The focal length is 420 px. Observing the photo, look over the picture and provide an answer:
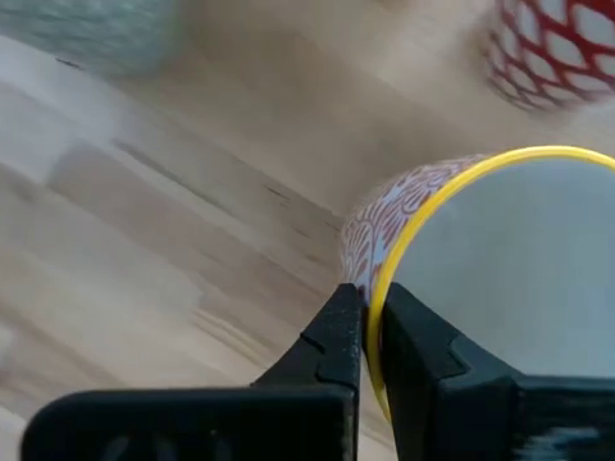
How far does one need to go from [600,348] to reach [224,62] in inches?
7.89

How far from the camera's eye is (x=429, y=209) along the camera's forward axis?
0.09 m

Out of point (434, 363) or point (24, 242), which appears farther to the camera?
point (24, 242)

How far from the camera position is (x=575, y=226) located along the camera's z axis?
11.7cm

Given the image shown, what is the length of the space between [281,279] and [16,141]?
0.18 m

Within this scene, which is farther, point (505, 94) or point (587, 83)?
point (505, 94)

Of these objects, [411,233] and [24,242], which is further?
[24,242]

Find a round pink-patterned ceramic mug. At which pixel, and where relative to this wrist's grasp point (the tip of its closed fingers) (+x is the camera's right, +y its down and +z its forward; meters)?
(527, 270), offset (0.052, -0.006, 0.017)

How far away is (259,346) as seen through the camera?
259 millimetres

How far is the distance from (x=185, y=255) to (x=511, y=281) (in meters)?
0.19

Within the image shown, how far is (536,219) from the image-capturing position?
120 mm

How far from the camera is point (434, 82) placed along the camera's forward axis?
0.682 ft

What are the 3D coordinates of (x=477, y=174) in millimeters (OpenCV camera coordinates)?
(39, -13, 93)

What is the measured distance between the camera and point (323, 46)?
0.690 ft

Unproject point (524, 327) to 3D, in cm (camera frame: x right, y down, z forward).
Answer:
(6.8, 3.0, 12.6)

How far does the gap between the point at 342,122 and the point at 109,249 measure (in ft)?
0.54

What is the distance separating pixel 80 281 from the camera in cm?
26.3

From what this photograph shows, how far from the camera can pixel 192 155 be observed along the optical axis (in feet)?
0.85
